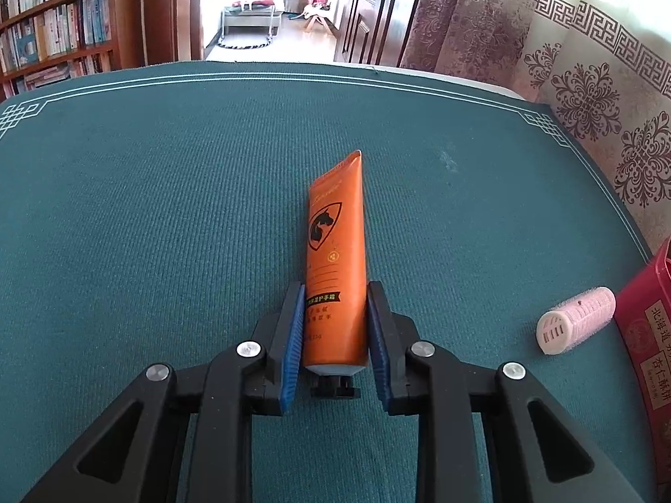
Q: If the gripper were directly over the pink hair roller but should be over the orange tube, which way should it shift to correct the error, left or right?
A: left
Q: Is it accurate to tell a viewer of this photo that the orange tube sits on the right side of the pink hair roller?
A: no
